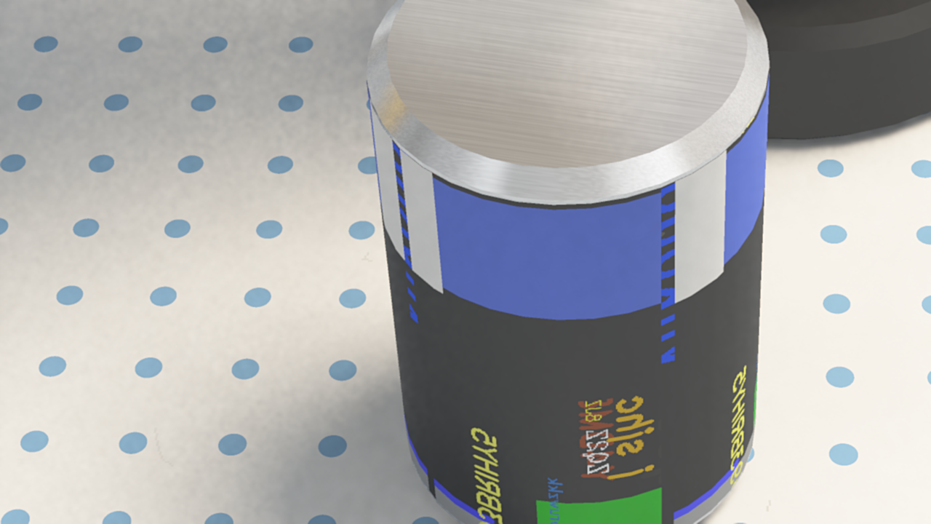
the can at (574, 250) z distance from camera - 45 cm
point (600, 60) depth (from camera) - 46 cm
point (737, 438) distance from lens - 51 cm
camera range to point (767, 203) - 59 cm
